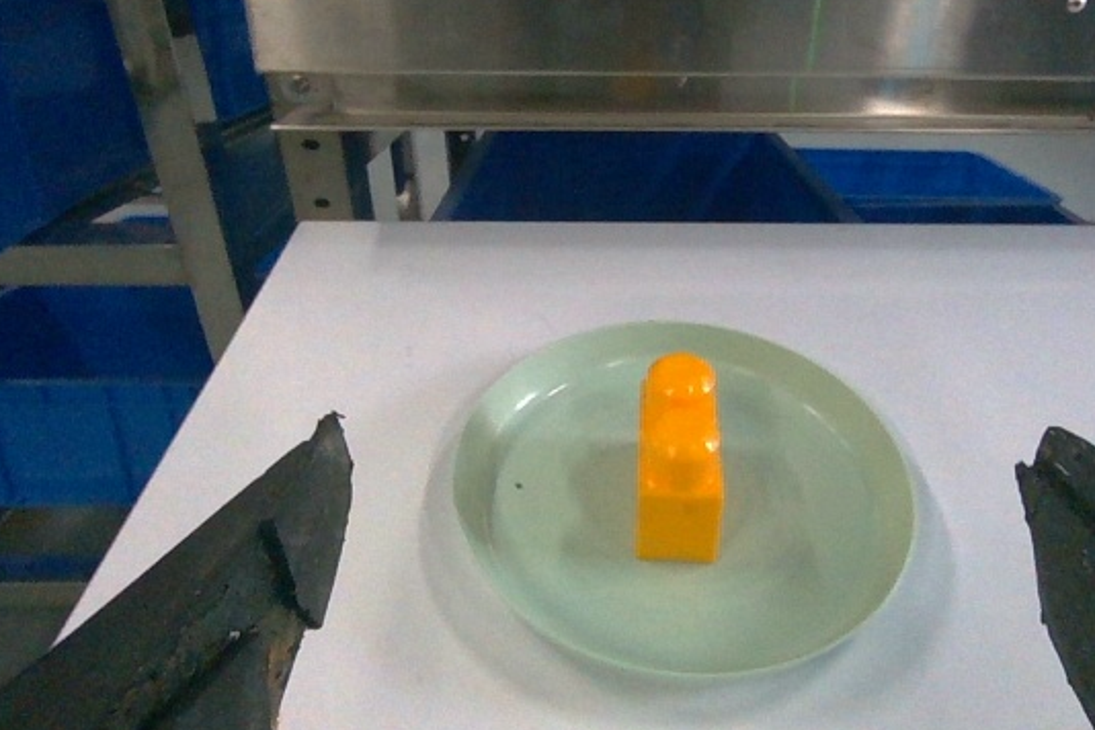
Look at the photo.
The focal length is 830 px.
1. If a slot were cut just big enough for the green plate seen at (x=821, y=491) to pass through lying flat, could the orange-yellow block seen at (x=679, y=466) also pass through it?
yes
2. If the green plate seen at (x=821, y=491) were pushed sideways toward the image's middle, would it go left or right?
left
